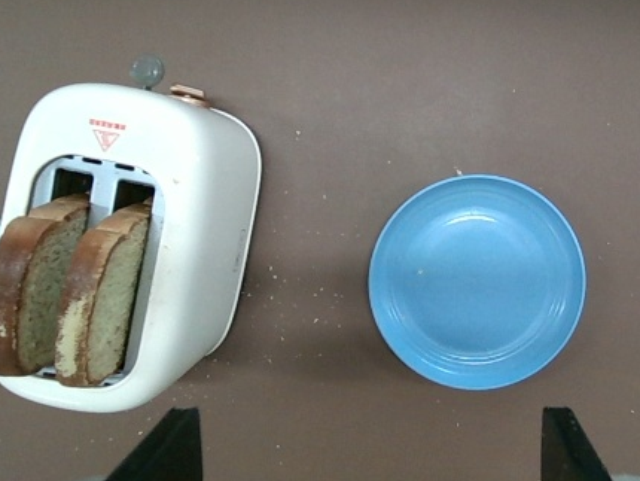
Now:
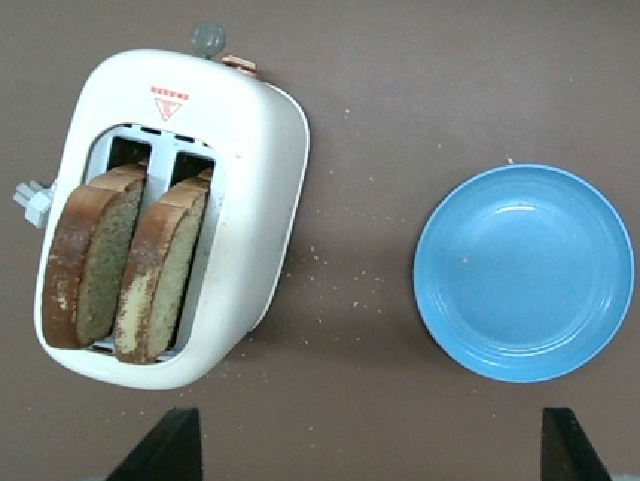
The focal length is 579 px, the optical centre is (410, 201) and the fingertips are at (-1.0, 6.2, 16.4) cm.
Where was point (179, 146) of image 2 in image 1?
[120, 174]
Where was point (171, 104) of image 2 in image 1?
[110, 135]
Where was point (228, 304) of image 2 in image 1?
[175, 325]
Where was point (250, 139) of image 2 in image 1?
[187, 164]
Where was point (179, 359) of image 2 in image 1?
[127, 381]
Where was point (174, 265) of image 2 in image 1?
[114, 289]
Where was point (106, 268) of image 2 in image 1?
[49, 296]
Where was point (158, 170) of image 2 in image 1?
[101, 198]
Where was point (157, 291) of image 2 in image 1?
[93, 314]
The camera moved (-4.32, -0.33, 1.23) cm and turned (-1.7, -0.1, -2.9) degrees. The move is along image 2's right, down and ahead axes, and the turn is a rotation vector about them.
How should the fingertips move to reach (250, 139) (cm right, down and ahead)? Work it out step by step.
In image 1: (187, 164)
Lens distortion: small
With the camera's turn undone = (187, 164) rotated by (1.7, 0.1, 2.9) degrees = (190, 136)
Shift in x = 190 − 250 = -60 px
Pixels from centre = 190 − 410 = -220 px
Depth = (focal length × move right − pixels from centre × move ahead) / shift = (579 × (-4.32) − (-220) × 1.23) / (-60) = (-2501.28 − (-270.6)) / (-60) = -2230.68 / (-60) = 37.2 cm
Right of the camera = (x − centre x) × depth / focal length = (250 − 410) × 37.2 / 579 = -10.3 cm
Down from the camera = (y − centre y) × depth / focal length = (139 − 201) × 37.2 / 579 = -4.0 cm
Offset = (right, down, depth) − fingertips = (-10.3, -4.0, 37.2) − (-1.0, 6.2, 16.4) = (-9.3, -10.2, 20.8) cm
Would the fingertips close on that exact spot? no
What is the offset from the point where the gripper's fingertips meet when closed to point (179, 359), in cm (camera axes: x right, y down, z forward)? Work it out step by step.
In image 1: (127, 381)
Lens distortion: small
With the camera's turn undone = (127, 381) rotated by (1.7, 0.1, 2.9) degrees = (122, 348)
Shift in x = 122 − 179 = -57 px
Pixels from centre = 122 − 410 = -288 px
Depth = (focal length × move right − pixels from centre × move ahead) / shift = (579 × (-4.32) − (-288) × 1.23) / (-57) = (-2501.28 − (-354.24)) / (-57) = -2147.04 / (-57) = 37.7 cm
Right of the camera = (x − centre x) × depth / focal length = (179 − 410) × 37.7 / 579 = -15.0 cm
Down from the camera = (y − centre y) × depth / focal length = (359 − 201) × 37.7 / 579 = 10.3 cm
Offset = (right, down, depth) − fingertips = (-15.0, 10.3, 37.7) − (-1.0, 6.2, 16.4) = (-14.0, 4.1, 21.3) cm
Would the fingertips close on that exact spot? no
